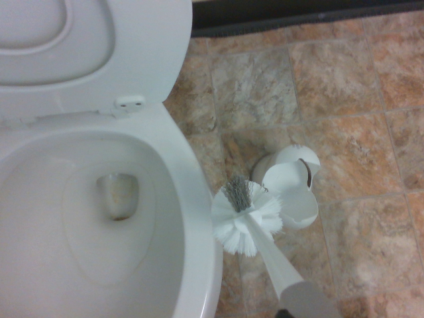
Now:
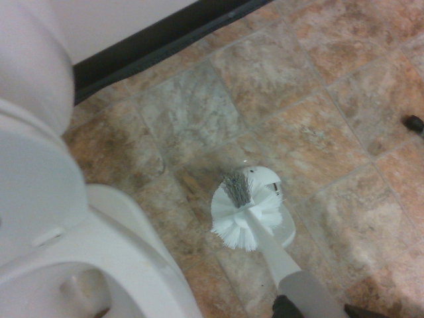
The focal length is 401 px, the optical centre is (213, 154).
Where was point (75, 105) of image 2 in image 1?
hidden
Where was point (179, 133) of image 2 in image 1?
[238, 103]
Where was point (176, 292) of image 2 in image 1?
[212, 198]
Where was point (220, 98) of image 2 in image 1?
[286, 86]
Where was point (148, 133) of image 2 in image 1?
[211, 92]
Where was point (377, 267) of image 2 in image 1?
[375, 292]
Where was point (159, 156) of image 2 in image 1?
[214, 115]
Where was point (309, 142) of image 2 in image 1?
[353, 154]
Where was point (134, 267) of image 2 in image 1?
[185, 163]
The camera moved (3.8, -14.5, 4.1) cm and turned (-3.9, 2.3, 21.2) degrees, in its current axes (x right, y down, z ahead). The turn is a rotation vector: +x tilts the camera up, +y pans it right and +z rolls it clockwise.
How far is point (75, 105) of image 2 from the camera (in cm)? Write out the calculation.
Match in image 1: hidden, so can't triangulate
Depth by eye ≈ 91.1 cm
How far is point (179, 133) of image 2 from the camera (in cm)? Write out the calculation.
Match in image 1: (238, 103)
Lens distortion: small
Without the rotation = (238, 103) rotated by (3.9, -2.3, -21.2) degrees = (197, 73)
Shift in y = 73 − 133 = -60 px
Pixels from centre = 73 − 154 = -81 px
Depth = (focal length × move down − pixels from centre × move ahead) / shift = (401 × (-14.5) − (-81) × 4.1) / (-60) = (-5814.5 − (-332.1)) / (-60) = -5482.4 / (-60) = 91.4 cm
